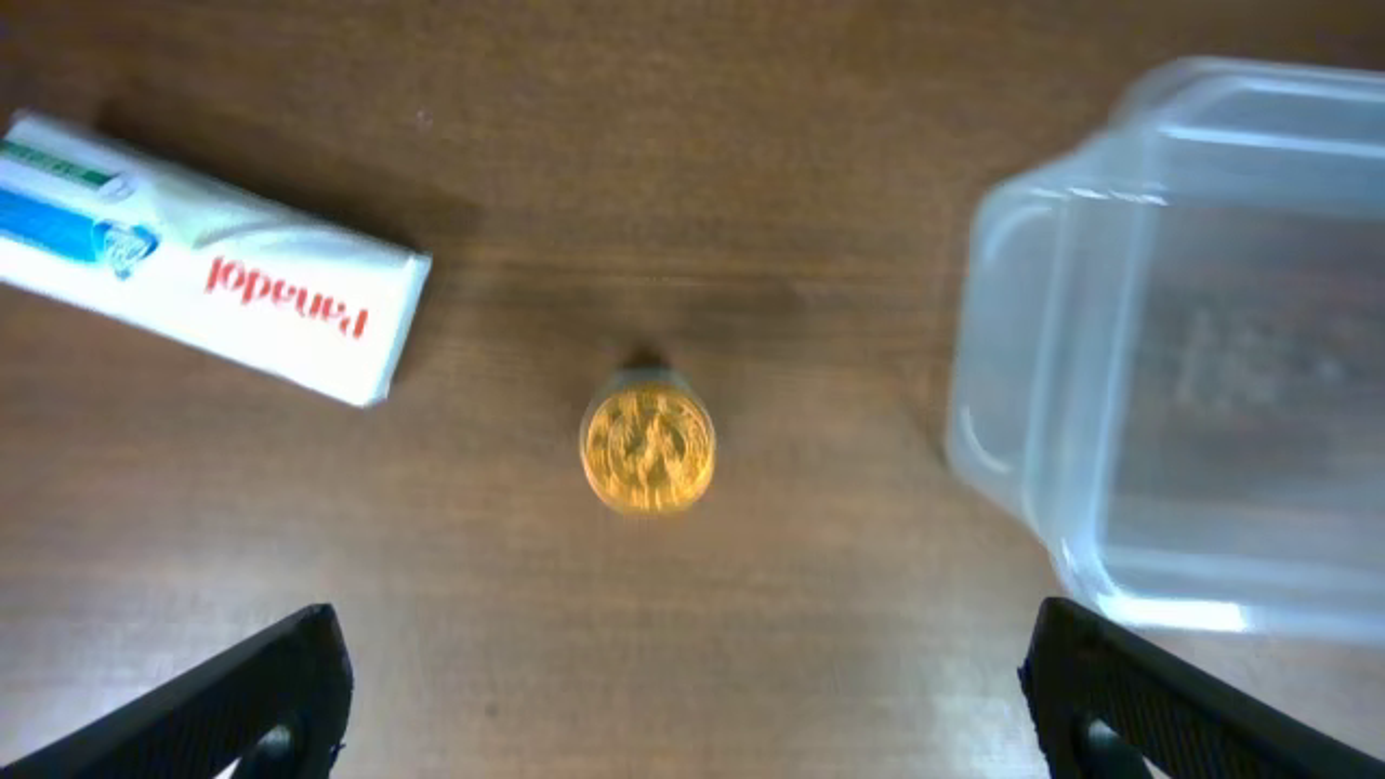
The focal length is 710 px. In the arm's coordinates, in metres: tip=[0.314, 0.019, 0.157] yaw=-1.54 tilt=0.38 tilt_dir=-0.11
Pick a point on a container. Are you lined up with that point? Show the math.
Container: at (1180, 371)
Where the gripper would land: (671, 475)
Error right in the picture ≈ 0.197 m
Error up in the picture ≈ 0.028 m
Picture right, in the arm's axes = (cos(yaw), sin(yaw)) = (cos(-1.54), sin(-1.54)) = (0.031, -1.000)
Picture up, in the arm's axes = (-sin(yaw), cos(yaw)) = (1.000, 0.031)
Move = error right · picture right + error up · picture up = 0.197 · (0.031, -1.000) + 0.028 · (1.000, 0.031) = (0.034, -0.196) m
Goal = tip + move = (0.314, 0.019) + (0.034, -0.196) = (0.348, -0.177) m
Length of the move = √(0.034² + (-0.196)²) = 0.199 m
Lined up (within 0.02 m)? 0.199 ≥ 0.02, so no
